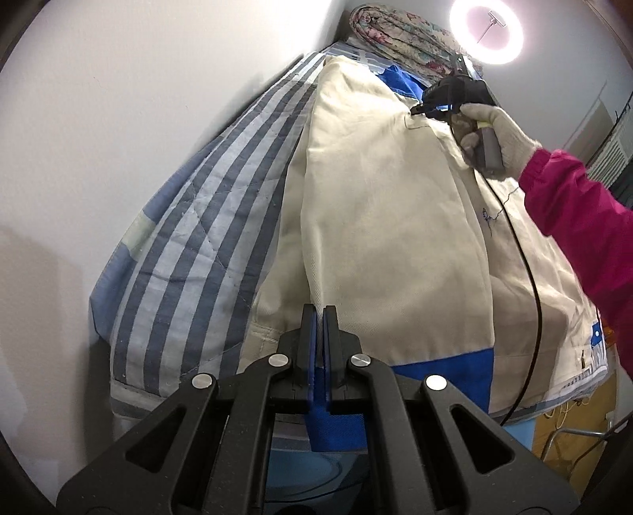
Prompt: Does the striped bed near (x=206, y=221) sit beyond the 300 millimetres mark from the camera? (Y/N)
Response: N

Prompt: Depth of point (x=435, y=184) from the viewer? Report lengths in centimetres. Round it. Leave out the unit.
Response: 20

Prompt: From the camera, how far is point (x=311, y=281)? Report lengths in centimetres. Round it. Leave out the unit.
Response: 13

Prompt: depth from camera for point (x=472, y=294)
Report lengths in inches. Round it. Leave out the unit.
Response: 6

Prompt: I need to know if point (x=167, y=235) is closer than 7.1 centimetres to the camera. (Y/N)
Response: N

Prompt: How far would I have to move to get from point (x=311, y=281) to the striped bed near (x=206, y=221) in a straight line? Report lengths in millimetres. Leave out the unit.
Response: 83

